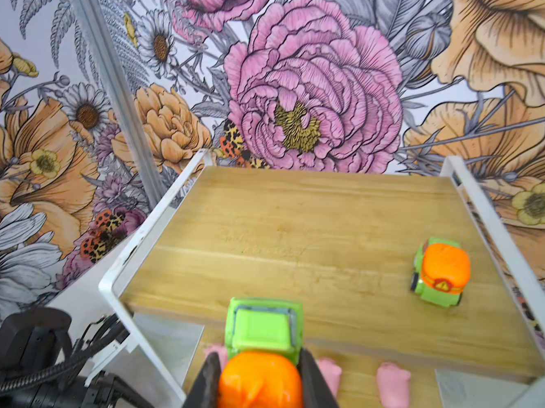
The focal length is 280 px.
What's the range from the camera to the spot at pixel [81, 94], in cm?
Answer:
around 63.0cm
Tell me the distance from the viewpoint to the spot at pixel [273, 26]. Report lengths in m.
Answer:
around 0.454m
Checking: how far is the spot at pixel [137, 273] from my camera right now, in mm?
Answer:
around 233mm
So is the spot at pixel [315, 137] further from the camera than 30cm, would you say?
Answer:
yes
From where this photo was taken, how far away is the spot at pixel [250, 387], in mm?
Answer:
around 73mm
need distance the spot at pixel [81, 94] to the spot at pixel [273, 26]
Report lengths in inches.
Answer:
around 19.1in
